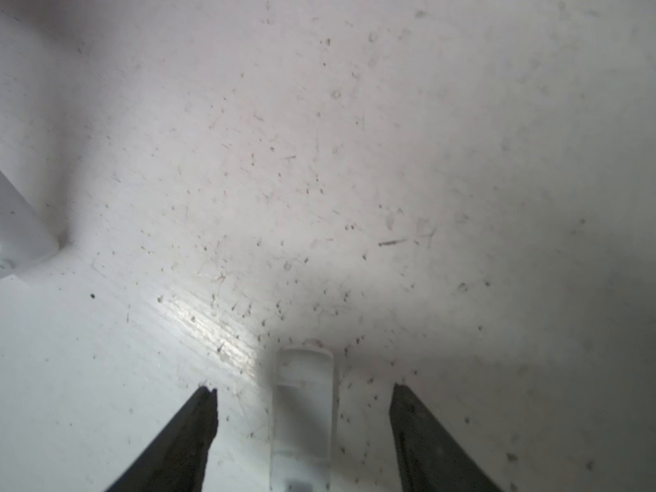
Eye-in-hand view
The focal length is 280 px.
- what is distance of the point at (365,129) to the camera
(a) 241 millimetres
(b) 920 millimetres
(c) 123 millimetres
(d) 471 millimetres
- (c)
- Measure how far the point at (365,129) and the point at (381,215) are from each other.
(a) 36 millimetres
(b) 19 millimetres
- (a)
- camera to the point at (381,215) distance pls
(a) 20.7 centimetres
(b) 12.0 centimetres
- (b)
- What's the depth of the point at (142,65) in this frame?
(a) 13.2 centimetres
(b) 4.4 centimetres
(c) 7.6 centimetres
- (a)
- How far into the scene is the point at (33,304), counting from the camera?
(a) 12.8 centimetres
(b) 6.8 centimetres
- (a)
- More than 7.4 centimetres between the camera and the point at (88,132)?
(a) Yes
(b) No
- (a)
